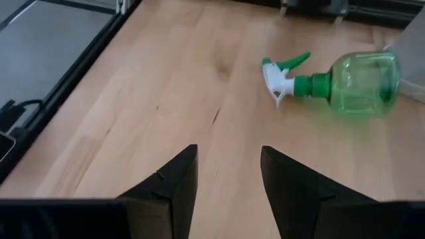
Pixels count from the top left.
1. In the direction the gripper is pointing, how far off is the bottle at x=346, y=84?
~0.172 m
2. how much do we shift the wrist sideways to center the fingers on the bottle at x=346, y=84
0.158 m to the right
